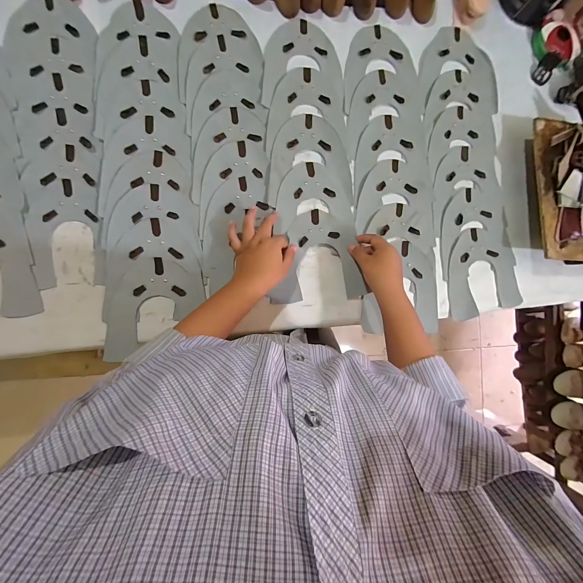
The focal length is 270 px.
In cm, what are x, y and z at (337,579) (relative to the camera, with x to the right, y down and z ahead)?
(2.0, 12.8, 12.1)

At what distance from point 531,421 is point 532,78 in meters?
1.236

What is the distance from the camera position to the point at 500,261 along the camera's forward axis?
528mm

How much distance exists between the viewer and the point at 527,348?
3.688ft

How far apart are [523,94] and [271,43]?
511mm

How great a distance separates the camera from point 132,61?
0.437m

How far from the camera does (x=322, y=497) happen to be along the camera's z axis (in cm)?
14.7

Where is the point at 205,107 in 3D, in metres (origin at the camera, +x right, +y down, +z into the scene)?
(-0.143, -0.306, 0.455)

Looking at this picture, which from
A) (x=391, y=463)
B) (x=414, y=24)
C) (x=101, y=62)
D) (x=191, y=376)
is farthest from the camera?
(x=414, y=24)

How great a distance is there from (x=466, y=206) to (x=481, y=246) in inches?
3.27

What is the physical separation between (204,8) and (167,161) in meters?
0.268

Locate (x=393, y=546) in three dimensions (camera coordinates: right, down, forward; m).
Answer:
(0.053, 0.132, 0.142)

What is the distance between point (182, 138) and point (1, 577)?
50.3 centimetres

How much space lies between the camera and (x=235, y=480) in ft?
0.486

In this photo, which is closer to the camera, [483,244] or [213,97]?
[213,97]

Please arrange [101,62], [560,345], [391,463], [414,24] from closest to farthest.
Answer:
1. [391,463]
2. [101,62]
3. [414,24]
4. [560,345]

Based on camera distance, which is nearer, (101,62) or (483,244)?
(101,62)

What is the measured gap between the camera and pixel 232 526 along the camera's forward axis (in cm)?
13.3

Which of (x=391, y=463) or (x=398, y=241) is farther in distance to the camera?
(x=398, y=241)

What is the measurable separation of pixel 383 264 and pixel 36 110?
578 mm

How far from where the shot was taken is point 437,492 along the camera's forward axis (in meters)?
0.164

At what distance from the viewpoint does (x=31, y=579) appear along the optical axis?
0.395 feet

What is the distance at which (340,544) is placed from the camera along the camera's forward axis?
133 millimetres
